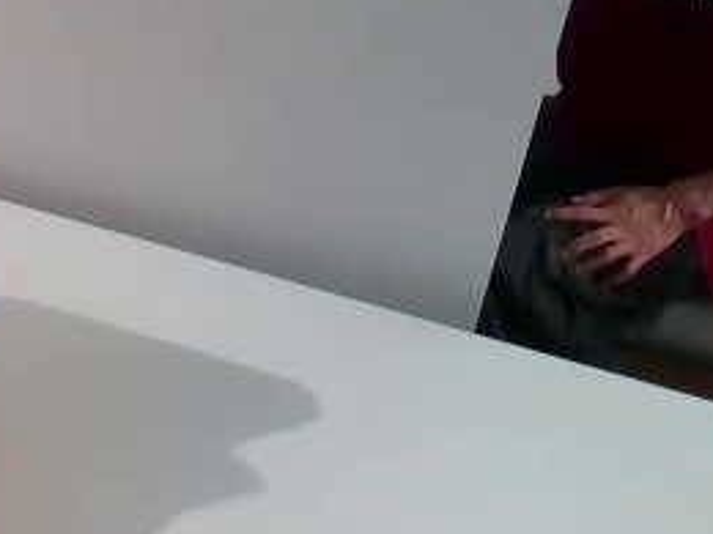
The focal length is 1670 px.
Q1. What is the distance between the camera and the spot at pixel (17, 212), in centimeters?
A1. Estimated at 85.4 cm.

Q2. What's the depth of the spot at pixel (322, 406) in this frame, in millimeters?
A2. Its depth is about 722 mm.

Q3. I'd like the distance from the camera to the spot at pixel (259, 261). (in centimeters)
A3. Roughly 89.2 cm from the viewpoint.

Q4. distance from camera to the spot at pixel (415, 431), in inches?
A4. It's about 28.3 in away.

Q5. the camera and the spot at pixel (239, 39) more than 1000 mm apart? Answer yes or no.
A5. No

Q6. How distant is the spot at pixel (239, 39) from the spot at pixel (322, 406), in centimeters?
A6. Somewhere around 22.2 cm.

